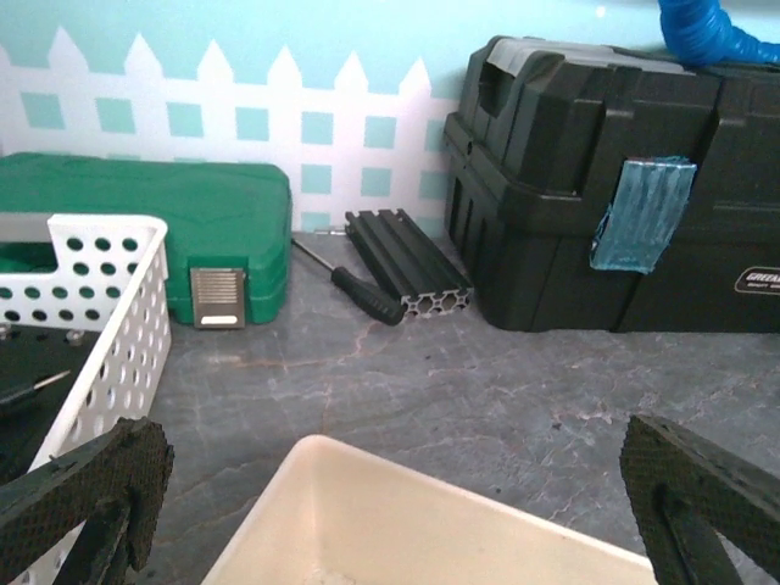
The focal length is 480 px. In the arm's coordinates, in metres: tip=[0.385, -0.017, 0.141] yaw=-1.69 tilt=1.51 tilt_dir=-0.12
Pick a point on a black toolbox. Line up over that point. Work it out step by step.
Black toolbox: pixel (549, 124)
Spot straight below the gripper: below the picture
Gap right in the picture ≈ 0.081 m
Gap up in the picture ≈ 0.223 m
Picture right, in the arm's axes = (cos(yaw), sin(yaw)) = (cos(-1.69), sin(-1.69)) = (-0.119, -0.993)
Picture up, in the arm's axes = (-sin(yaw), cos(yaw)) = (0.993, -0.119)
Move = gap right · picture right + gap up · picture up = 0.081 · (-0.119, -0.993) + 0.223 · (0.993, -0.119) = (0.212, -0.107) m
New position = tip + move = (0.385, -0.017) + (0.212, -0.107) = (0.597, -0.124) m
Length of the move = √(0.212² + (-0.107)²) = 0.237 m
Lined up to begin with (within 0.02 m)? 0.237 ≥ 0.02, so no
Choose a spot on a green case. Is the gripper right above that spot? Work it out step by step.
Green case: pixel (226, 212)
Spot straight below the gripper: below the picture
Gap right in the picture ≈ -0.132 m
Gap up in the picture ≈ 0.275 m
Picture right, in the arm's axes = (cos(yaw), sin(yaw)) = (cos(-1.69), sin(-1.69)) = (-0.119, -0.993)
Picture up, in the arm's axes = (-sin(yaw), cos(yaw)) = (0.993, -0.119)
Move = gap right · picture right + gap up · picture up = -0.132 · (-0.119, -0.993) + 0.275 · (0.993, -0.119) = (0.289, 0.098) m
New position = tip + move = (0.385, -0.017) + (0.289, 0.098) = (0.674, 0.081) m
Length of the move = √(0.289² + 0.098²) = 0.305 m
Lined up (within 0.02 m)? 0.305 ≥ 0.02, so no
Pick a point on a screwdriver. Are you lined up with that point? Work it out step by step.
Screwdriver: pixel (367, 295)
Spot straight below the gripper: below the picture
Gap right in the picture ≈ -0.021 m
Gap up in the picture ≈ 0.245 m
Picture right, in the arm's axes = (cos(yaw), sin(yaw)) = (cos(-1.69), sin(-1.69)) = (-0.119, -0.993)
Picture up, in the arm's axes = (-sin(yaw), cos(yaw)) = (0.993, -0.119)
Move = gap right · picture right + gap up · picture up = -0.021 · (-0.119, -0.993) + 0.245 · (0.993, -0.119) = (0.246, -0.008) m
New position = tip + move = (0.385, -0.017) + (0.246, -0.008) = (0.631, -0.025) m
Length of the move = √(0.246² + (-0.008)²) = 0.246 m
Lined up (within 0.02 m)? 0.246 ≥ 0.02, so no
